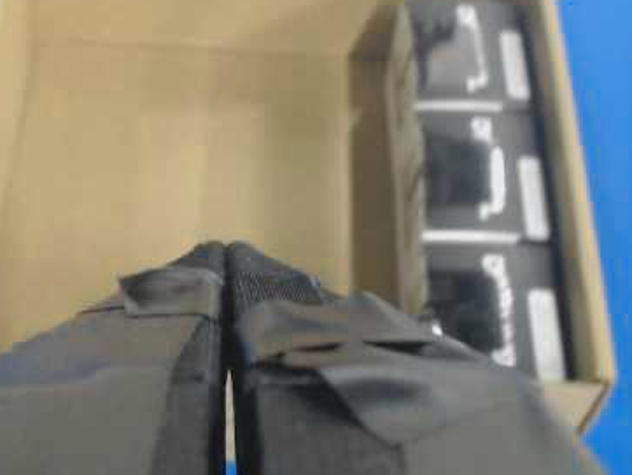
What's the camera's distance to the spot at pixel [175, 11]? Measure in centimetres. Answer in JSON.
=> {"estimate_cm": 47.7}
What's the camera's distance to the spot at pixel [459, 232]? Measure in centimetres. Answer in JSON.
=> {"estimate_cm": 38.8}
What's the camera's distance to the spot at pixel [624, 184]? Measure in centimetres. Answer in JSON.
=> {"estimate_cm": 46.7}
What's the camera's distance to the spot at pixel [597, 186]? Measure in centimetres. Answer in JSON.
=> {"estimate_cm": 46.6}
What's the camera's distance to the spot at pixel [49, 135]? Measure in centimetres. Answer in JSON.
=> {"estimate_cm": 45.3}
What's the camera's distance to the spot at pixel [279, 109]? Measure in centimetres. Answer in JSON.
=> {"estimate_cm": 47.3}
